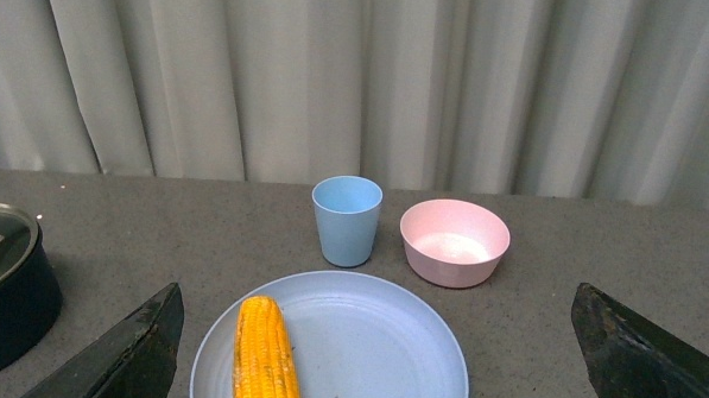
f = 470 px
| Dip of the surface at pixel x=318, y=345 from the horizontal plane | 1 degree |
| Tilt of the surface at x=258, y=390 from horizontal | 6 degrees |
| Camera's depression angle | 32 degrees |
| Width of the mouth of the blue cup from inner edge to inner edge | 0.07 meters |
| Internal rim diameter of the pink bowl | 0.11 meters |
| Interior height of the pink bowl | 0.04 meters |
